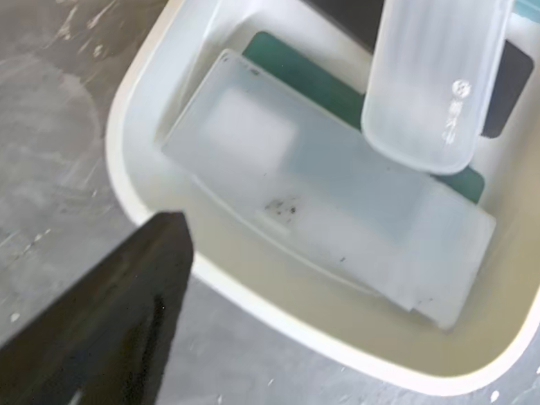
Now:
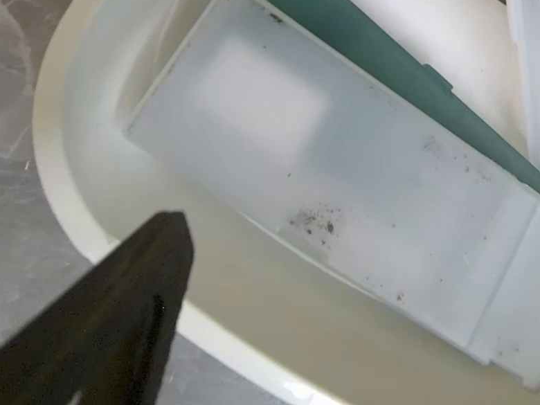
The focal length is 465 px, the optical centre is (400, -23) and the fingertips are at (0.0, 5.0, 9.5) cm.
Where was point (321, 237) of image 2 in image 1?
[286, 217]
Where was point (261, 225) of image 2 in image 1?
[243, 219]
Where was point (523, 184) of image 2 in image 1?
[433, 178]
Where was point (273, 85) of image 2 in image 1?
[257, 119]
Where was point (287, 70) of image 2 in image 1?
[267, 109]
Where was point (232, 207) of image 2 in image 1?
[228, 200]
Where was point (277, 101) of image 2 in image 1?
[261, 130]
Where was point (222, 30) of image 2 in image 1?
[221, 83]
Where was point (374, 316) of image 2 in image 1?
[330, 279]
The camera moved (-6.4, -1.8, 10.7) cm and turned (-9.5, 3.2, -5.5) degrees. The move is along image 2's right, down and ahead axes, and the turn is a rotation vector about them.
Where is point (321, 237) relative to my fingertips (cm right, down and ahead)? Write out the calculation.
Match in image 1: (286, 217)
Lens distortion: small
With the camera's turn undone = (286, 217) rotated by (9.5, -3.2, 5.5) degrees = (249, 117)
Shift in y = 117 − 237 = -120 px
Pixels from centre = 117 − (-23) = 140 px
Depth = (focal length × move down − pixels from centre × move ahead) ÷ shift = (465 × (-1.8) − 140 × 10.7) ÷ (-120) = (-837 − 1498) ÷ (-120) = -2335 ÷ (-120) = 19.5 cm
Right of the camera ≈ -3.3 cm
Down from the camera ≈ 10.2 cm
From the fingertips = (right, down, depth) − fingertips = (-3.3, 10.2, 19.5) − (0.0, 5.0, 9.5) = (-3.3, 5.2, 10.0) cm
Between the fingers? no
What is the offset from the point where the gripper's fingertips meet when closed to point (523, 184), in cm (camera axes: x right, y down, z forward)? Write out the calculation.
Match in image 1: (433, 178)
Lens distortion: small
With the camera's turn undone = (433, 178) rotated by (9.5, -3.2, 5.5) degrees = (391, 93)
Shift in x = 391 − 523 = -132 px
Pixels from centre = 391 − 400 = -9 px
Depth = (focal length × move right − pixels from centre × move ahead) ÷ shift = (465 × (-6.4) − (-9) × 10.7) ÷ (-132) = (-2976 − (-96.3)) ÷ (-132) = -2879.7 ÷ (-132) = 21.8 cm
Right of the camera ≈ 5.8 cm
Down from the camera ≈ 9.1 cm
From the fingertips = (right, down, depth) − fingertips = (5.8, 9.1, 21.8) − (0.0, 5.0, 9.5) = (5.8, 4.1, 12.3) cm
Between the fingers? no
